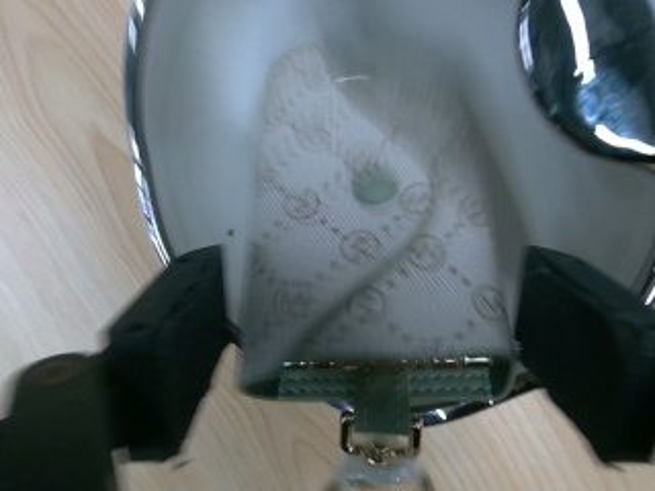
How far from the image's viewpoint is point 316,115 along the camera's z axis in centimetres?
10.6

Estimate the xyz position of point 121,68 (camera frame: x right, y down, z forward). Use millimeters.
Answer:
(-82, -70, 177)

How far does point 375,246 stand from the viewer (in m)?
0.09

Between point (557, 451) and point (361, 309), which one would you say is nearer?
point (361, 309)

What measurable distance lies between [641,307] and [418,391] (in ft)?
0.14

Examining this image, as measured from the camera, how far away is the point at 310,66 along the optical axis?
4.70 inches

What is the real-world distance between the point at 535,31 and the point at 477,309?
4.9 cm

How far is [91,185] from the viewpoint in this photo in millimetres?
182

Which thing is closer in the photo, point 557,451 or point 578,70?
point 578,70

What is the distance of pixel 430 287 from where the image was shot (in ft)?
0.28

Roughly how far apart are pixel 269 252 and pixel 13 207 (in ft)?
0.49

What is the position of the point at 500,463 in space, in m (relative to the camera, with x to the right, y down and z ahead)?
(0.082, 0.104, 0.209)

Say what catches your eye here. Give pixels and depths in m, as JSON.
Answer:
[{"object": "dish", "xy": [608, 70], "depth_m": 0.071}]

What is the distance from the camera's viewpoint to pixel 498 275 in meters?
0.09

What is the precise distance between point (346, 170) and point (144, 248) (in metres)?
0.12

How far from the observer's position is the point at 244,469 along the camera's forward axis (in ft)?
0.66

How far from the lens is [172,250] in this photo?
0.324ft

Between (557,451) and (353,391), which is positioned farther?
(557,451)
